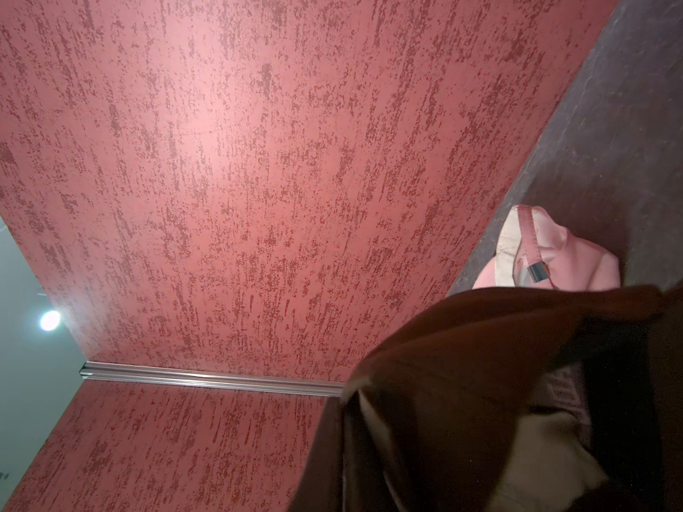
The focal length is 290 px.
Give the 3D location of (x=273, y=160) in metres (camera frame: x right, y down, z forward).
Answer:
(-0.115, -0.154, 0.492)

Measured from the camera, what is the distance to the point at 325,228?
0.586m

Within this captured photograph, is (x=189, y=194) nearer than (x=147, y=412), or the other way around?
(x=189, y=194)

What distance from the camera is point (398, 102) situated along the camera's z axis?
44.2 centimetres

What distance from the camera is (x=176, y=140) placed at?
463 mm

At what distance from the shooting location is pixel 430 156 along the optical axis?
500mm

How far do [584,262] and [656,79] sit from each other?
223 millimetres

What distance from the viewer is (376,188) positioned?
533 millimetres

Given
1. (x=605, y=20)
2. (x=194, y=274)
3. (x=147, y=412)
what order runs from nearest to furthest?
(x=605, y=20), (x=194, y=274), (x=147, y=412)

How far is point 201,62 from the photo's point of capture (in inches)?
15.74

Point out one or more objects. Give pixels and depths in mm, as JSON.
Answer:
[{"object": "pink cap", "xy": [560, 262], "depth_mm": 327}]

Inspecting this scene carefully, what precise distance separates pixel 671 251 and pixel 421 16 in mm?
388

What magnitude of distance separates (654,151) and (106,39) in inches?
27.22

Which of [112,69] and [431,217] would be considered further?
[431,217]

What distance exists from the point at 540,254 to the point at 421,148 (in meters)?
0.246

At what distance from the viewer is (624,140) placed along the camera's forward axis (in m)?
0.353

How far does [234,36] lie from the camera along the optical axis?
0.384m

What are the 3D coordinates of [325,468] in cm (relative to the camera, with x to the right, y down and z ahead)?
(-0.4, 4.6, 6.8)
